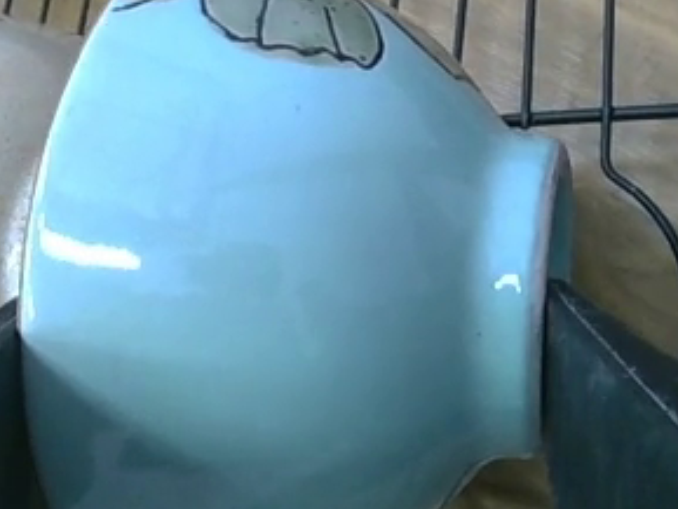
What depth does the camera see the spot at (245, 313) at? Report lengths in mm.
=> Close to 117 mm.
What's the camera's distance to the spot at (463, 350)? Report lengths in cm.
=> About 12.8 cm.
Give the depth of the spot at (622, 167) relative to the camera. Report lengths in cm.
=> It's roughly 21.3 cm from the lens.
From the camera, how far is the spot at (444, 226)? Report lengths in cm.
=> Depth: 12.8 cm.
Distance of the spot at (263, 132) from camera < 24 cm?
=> Yes.
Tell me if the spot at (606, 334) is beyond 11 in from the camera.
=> No.
